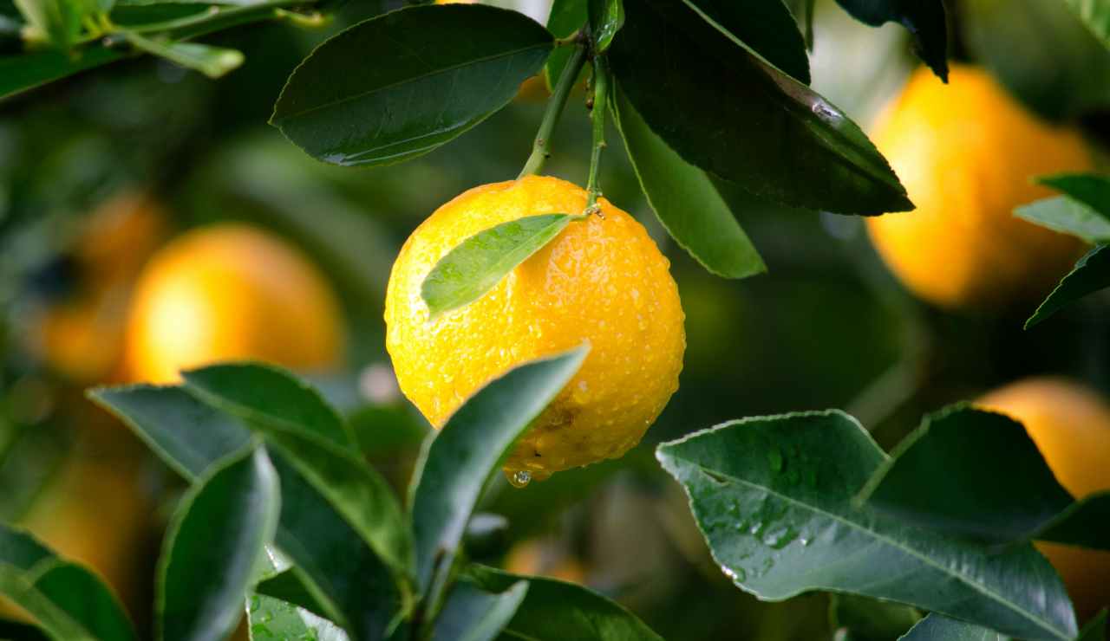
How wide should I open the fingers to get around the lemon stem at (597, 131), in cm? My estimate is 0.2 centimetres.
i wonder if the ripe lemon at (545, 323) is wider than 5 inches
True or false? False
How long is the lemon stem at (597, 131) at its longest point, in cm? Somewhere around 3.6 centimetres.
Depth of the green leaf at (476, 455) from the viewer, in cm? Around 38.0 centimetres.
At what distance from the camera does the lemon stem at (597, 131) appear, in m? Roughly 0.431 metres from the viewpoint.
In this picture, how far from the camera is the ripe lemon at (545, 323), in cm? It's roughly 41.7 centimetres from the lens.
